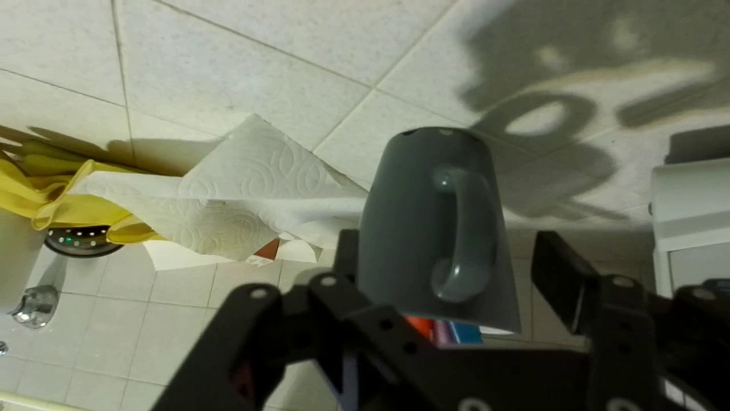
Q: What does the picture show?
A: A black robotic gripper is around a grey mug in front of a tiled wall, with a paper towel and yellow gloves nearby.
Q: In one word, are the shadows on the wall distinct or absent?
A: Distinct
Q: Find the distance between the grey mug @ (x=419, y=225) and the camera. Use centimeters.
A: Approx. 19.0 cm
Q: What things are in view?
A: Mug, black gripper, paper towel, yellow gloves, tiled wall
